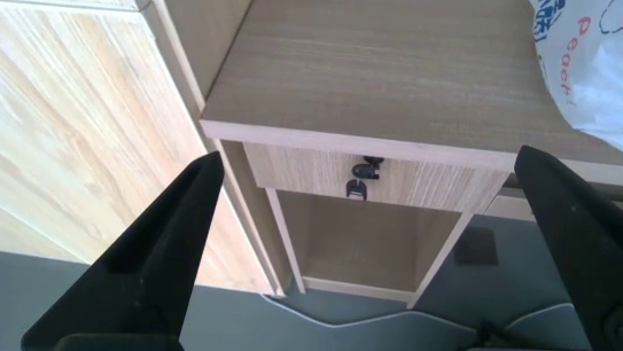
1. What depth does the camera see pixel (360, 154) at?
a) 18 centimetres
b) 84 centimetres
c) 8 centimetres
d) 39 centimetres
d
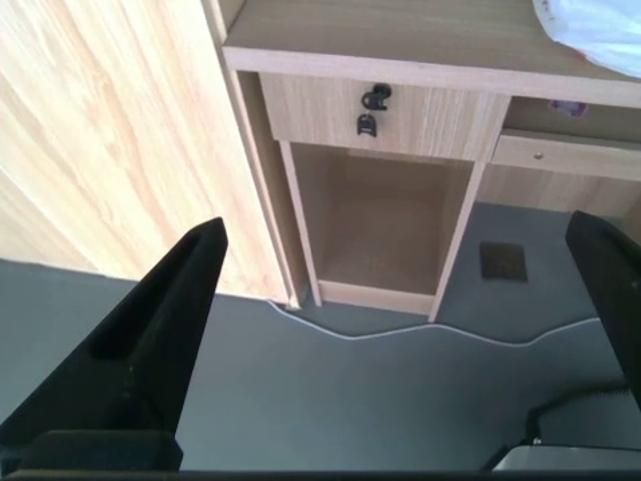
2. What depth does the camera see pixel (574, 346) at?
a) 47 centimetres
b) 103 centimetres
b
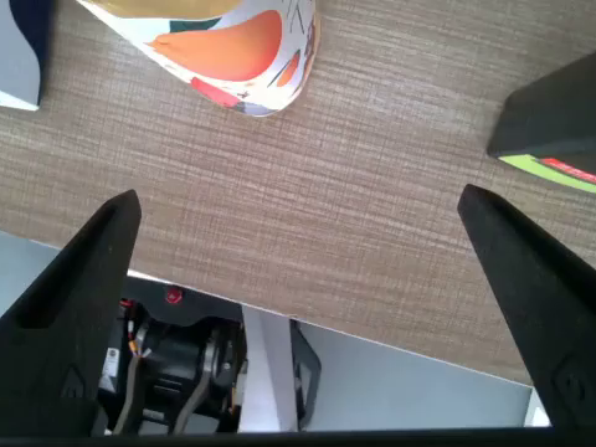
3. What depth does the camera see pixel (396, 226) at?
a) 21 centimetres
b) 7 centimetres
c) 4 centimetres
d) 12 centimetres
a
